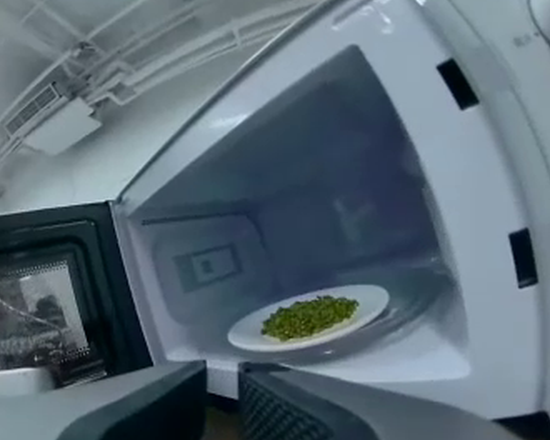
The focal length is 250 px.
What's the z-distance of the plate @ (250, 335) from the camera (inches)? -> It's about 8.6 in away.
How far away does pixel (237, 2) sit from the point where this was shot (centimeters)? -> Roughly 205.0 cm.
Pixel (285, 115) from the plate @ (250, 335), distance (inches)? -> Approximately 7.4 in.
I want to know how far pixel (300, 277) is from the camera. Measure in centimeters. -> About 45.4 cm from the camera.
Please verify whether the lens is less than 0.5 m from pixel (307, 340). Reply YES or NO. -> YES
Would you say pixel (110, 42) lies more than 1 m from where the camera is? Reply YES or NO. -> YES
